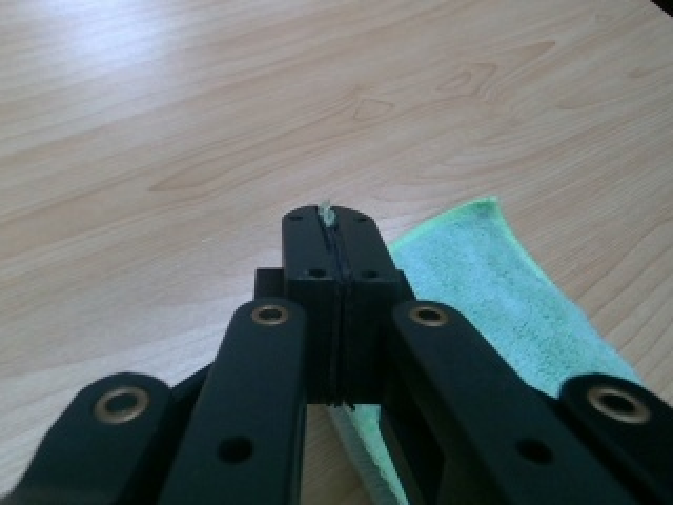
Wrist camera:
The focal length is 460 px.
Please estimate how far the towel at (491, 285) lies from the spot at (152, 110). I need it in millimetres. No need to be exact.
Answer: That's roughly 199 mm.
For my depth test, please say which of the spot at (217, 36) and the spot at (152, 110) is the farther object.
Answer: The farther one is the spot at (217, 36).
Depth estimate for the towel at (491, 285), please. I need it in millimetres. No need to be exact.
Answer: Its depth is about 239 mm.
